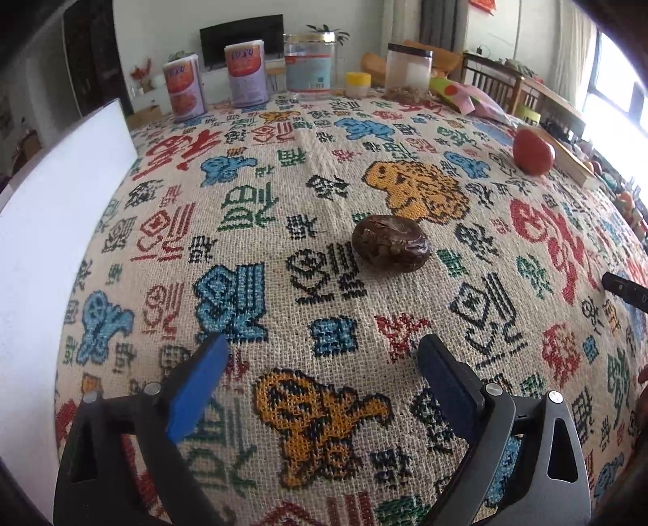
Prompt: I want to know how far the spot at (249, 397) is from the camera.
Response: 10.0 cm

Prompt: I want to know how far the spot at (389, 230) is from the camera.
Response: 12.6 cm

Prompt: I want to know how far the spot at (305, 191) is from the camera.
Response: 18.8 cm

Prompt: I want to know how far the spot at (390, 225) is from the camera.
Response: 13.1 cm

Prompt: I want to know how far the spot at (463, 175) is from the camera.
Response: 21.5 cm

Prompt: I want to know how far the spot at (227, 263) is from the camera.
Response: 14.6 cm

